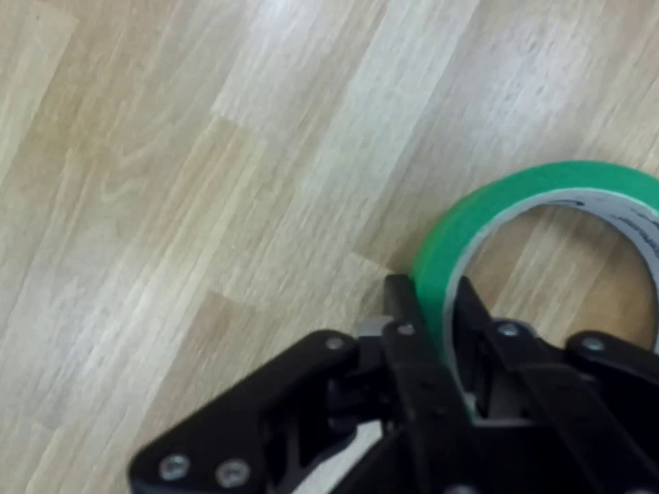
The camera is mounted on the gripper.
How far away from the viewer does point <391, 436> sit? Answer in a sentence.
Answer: Point <391, 436> is at a depth of 9.4 centimeters.
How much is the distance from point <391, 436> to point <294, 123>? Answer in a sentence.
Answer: distance from point <391, 436> to point <294, 123> is roughly 11.7 centimeters
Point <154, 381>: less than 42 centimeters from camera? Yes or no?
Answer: yes
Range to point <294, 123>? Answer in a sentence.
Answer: Point <294, 123> appears at a camera distance of 17.7 centimeters.
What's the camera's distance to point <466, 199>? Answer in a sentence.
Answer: The picture puts point <466, 199> at a depth of 16.5 centimeters.
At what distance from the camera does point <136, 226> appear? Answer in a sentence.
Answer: Relative to the camera, point <136, 226> sits at a depth of 18.0 centimeters.
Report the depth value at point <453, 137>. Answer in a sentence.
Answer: Measured from the camera, point <453, 137> is 17.7 centimeters away.
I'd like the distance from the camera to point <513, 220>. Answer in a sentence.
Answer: The estimated depth of point <513, 220> from the camera is 17.8 centimeters.
